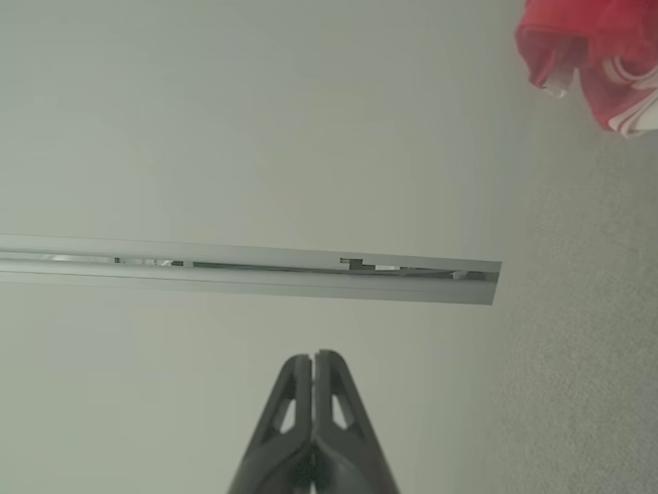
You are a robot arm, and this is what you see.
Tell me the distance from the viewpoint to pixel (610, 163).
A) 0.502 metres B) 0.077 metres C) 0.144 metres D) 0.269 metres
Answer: D
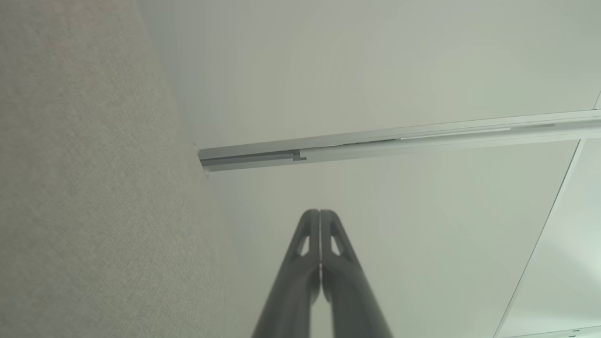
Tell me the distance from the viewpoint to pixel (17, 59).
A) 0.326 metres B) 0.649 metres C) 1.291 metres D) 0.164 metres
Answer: D
